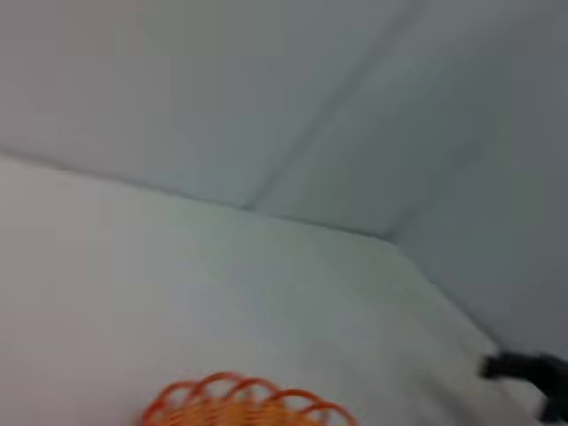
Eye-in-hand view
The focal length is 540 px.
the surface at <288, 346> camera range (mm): 458
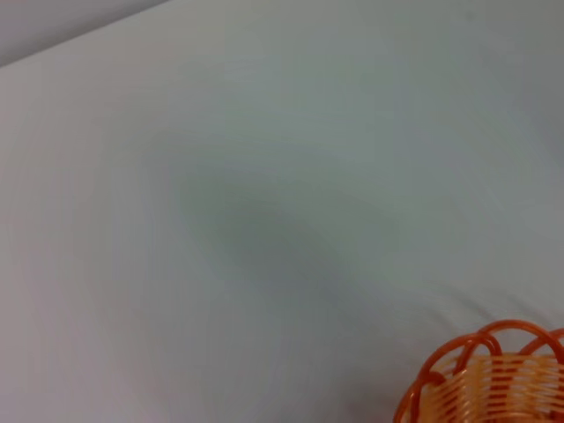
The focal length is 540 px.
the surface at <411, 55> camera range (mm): 395
